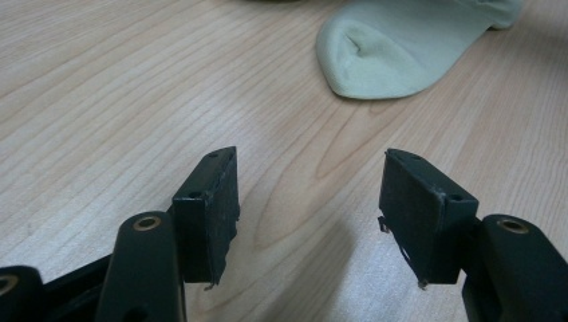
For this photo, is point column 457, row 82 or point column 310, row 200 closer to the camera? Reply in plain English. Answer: The nearer to the camera, of point column 457, row 82 and point column 310, row 200, is point column 310, row 200.
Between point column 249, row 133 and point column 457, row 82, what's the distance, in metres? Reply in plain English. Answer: In the real scene, point column 249, row 133 and point column 457, row 82 are separated by 0.133 m, point to point.
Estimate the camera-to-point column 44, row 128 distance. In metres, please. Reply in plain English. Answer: Along the camera's viewing axis, point column 44, row 128 is 0.115 m out.
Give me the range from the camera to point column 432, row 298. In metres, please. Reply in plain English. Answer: Point column 432, row 298 lies at roughly 0.107 m from the camera.
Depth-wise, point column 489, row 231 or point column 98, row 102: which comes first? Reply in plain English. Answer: When point column 489, row 231 and point column 98, row 102 are compared by distance to the camera, the closer is point column 489, row 231.
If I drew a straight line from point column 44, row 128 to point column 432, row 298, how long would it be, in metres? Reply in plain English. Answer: Point column 44, row 128 and point column 432, row 298 are 0.164 m apart.
